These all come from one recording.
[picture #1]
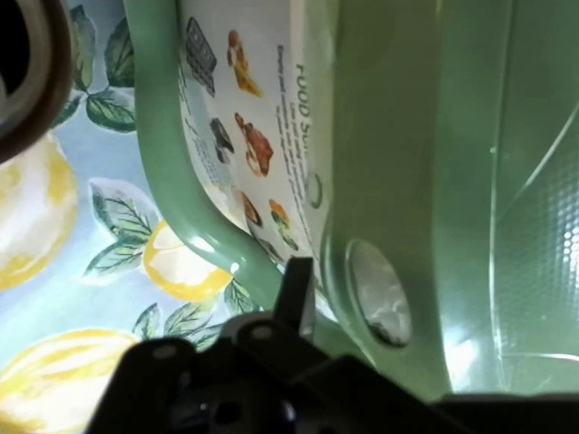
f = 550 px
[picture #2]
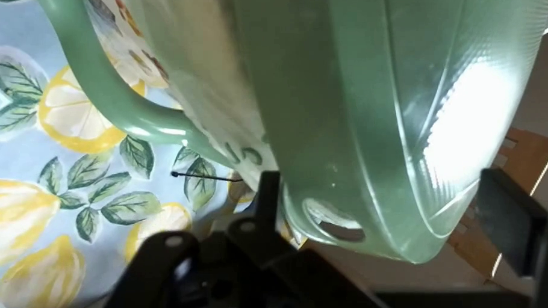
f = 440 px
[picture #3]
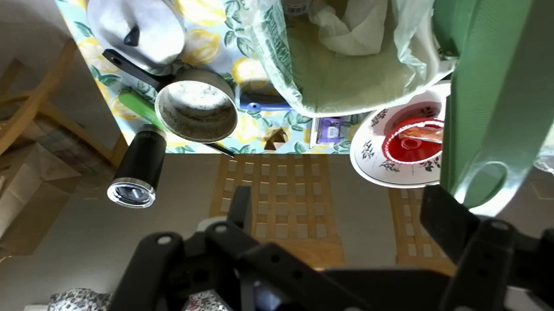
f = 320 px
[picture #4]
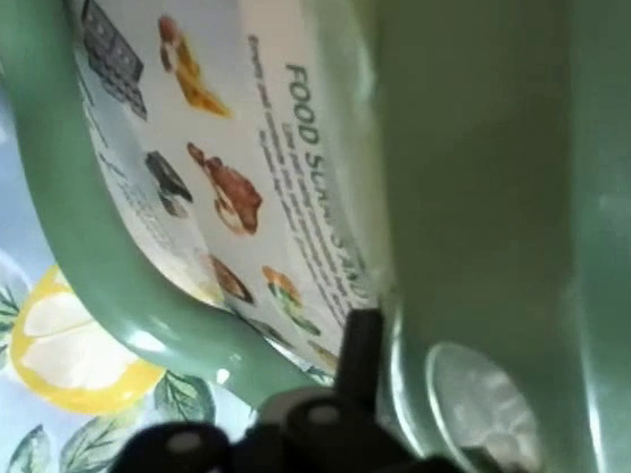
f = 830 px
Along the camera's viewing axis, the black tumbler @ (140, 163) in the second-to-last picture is 66.4 centimeters out.
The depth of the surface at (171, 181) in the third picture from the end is 41.1 centimeters.
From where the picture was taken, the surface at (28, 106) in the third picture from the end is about 29.4 centimeters away.
